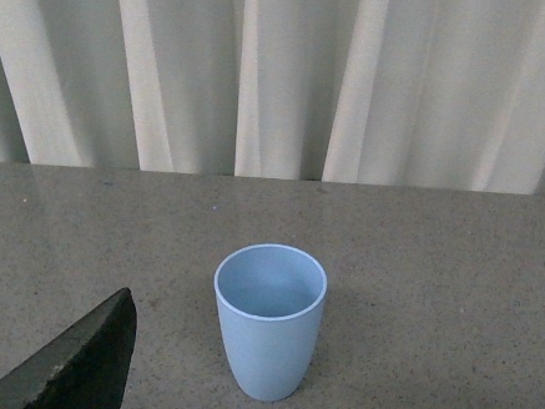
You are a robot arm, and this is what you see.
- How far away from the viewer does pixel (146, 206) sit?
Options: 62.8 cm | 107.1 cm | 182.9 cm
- 62.8 cm
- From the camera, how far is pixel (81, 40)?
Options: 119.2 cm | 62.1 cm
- 62.1 cm
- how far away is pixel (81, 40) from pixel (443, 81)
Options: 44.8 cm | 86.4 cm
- 44.8 cm
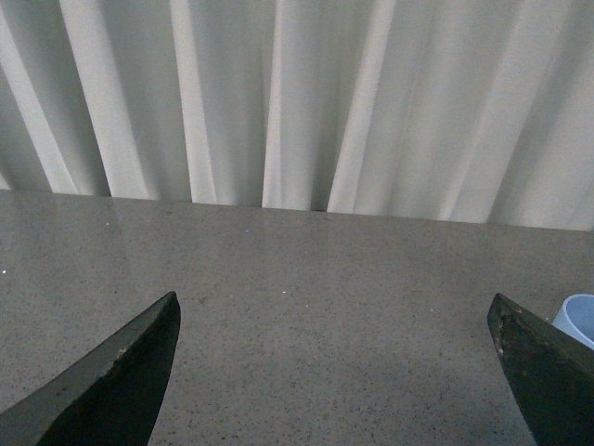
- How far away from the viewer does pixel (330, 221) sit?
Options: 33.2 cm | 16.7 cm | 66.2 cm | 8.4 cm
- 66.2 cm
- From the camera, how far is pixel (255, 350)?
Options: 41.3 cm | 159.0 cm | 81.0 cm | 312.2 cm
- 41.3 cm
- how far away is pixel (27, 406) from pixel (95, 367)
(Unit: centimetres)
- 1.1 cm
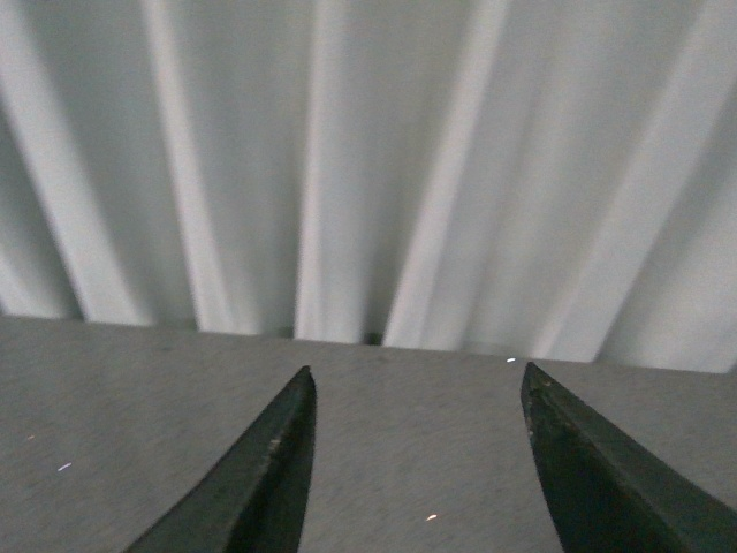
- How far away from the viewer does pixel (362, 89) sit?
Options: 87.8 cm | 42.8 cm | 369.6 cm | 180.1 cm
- 42.8 cm
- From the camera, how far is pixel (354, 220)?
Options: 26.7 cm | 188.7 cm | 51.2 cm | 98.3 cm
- 51.2 cm
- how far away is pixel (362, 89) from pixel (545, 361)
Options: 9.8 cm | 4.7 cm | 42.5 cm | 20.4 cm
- 42.5 cm
